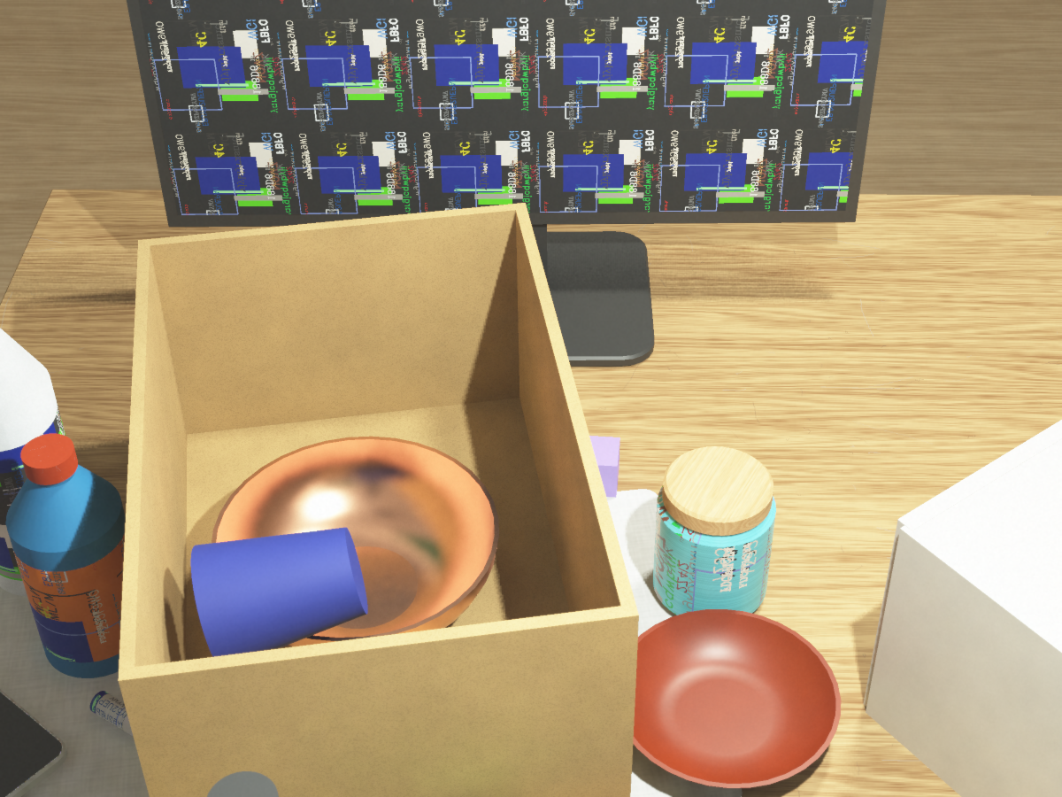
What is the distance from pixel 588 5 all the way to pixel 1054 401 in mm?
450

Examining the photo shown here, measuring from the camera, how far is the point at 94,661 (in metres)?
1.01

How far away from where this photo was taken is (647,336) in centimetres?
126.5

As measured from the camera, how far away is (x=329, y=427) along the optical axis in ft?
3.93

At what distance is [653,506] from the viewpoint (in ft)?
3.73

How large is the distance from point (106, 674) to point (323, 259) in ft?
1.01

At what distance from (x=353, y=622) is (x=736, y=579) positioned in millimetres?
245

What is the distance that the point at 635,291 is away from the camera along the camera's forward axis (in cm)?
130.9

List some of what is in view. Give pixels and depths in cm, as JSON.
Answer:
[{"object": "bowl", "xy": [732, 699], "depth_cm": 100.1}]

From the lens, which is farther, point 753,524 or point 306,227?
point 306,227

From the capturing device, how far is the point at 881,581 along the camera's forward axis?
1081 millimetres

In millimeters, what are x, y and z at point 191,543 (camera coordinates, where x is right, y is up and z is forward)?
(-229, -98, 1109)

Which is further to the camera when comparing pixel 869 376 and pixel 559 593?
pixel 869 376

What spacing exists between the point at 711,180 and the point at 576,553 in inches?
14.66

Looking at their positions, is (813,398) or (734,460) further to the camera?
(813,398)

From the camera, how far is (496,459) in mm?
1169

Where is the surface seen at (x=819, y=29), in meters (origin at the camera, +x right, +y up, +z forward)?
(0.203, 0.259, 1.155)

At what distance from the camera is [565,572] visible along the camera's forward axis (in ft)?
3.46
